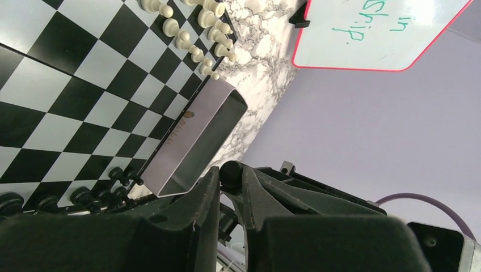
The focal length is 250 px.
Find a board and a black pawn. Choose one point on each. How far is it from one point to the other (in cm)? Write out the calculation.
Board: pixel (365, 34), depth ≈ 51.9 cm
Black pawn: pixel (115, 175), depth ≈ 28.0 cm
Offset in the image plane ≈ 48.5 cm
Depth offset = 51.9 − 28.0 = 23.9 cm
Straight-line distance = √(offset in the image plane² + depth offset²) = √(48.5² + 23.9²) = 54.1 cm
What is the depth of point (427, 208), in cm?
73.9
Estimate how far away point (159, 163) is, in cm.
34.0
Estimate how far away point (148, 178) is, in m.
0.340
